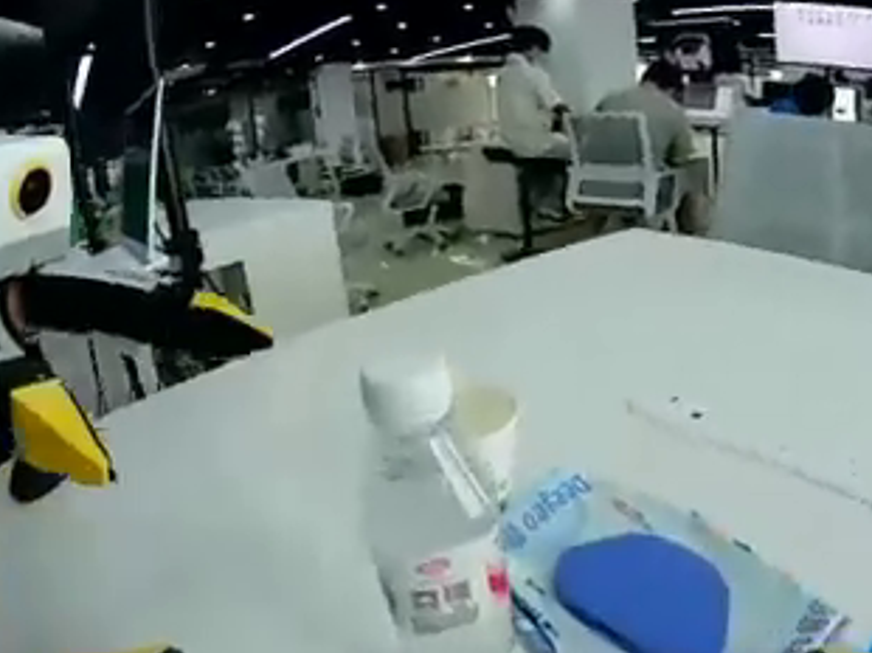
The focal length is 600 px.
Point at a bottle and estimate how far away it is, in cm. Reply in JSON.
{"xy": [426, 508], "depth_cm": 22.0}
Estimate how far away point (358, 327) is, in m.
0.801
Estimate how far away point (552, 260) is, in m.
0.999
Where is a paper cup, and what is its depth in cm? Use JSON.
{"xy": [482, 409], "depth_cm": 39.3}
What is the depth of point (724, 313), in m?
0.715
